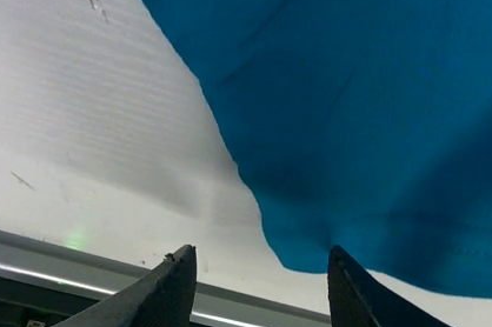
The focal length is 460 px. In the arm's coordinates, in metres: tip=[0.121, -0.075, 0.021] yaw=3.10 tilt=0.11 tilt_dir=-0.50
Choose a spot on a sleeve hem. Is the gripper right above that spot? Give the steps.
Sleeve hem: at (304, 252)
Going straight down, the gripper lands at: (262, 236)
Gap right in the image: about 0.015 m
Gap up in the image: about -0.006 m
Image right, in the arm's axes = (cos(yaw), sin(yaw)) = (cos(3.10), sin(3.10)) = (-0.999, 0.042)
Image up, in the arm's axes = (-sin(yaw), cos(yaw)) = (-0.042, -0.999)
Move = gap right * image right + gap up * image up = 0.015 * (-0.999, 0.042) + (-0.006) * (-0.042, -0.999) = (-0.015, 0.007) m
New position = tip + move = (0.121, -0.075) + (-0.015, 0.007) = (0.106, -0.068) m
Length of the move = sqrt((-0.015)^2 + 0.007^2) = 0.017 m
Lined up (within 0.02 m)? 0.017 < 0.02, so yes
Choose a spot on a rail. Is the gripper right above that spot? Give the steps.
Rail: at (39, 252)
Going straight down, the gripper lands at: (262, 236)
Gap right in the image: about -0.093 m
Gap up in the image: about -0.027 m
Image right, in the arm's axes = (cos(yaw), sin(yaw)) = (cos(3.10), sin(3.10)) = (-0.999, 0.042)
Image up, in the arm's axes = (-sin(yaw), cos(yaw)) = (-0.042, -0.999)
Move = gap right * image right + gap up * image up = -0.093 * (-0.999, 0.042) + (-0.027) * (-0.042, -0.999) = (0.094, 0.023) m
New position = tip + move = (0.121, -0.075) + (0.094, 0.023) = (0.215, -0.052) m
Length of the move = sqrt(0.094^2 + 0.023^2) = 0.097 m
Lined up (within 0.02 m)? 0.097 >= 0.02, so no
